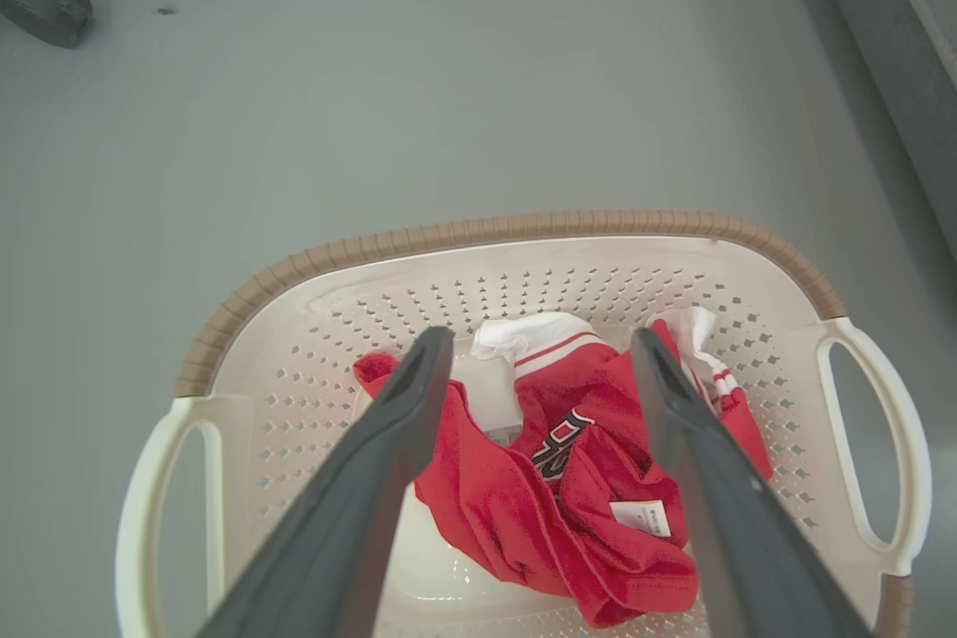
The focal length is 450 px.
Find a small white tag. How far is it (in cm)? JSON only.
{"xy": [643, 519], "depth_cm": 23.4}
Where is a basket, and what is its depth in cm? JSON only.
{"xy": [518, 226], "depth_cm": 22.1}
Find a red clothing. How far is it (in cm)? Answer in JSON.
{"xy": [583, 489], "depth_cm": 23.6}
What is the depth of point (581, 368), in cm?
28.7
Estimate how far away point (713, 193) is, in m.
0.411
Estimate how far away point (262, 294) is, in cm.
19.8
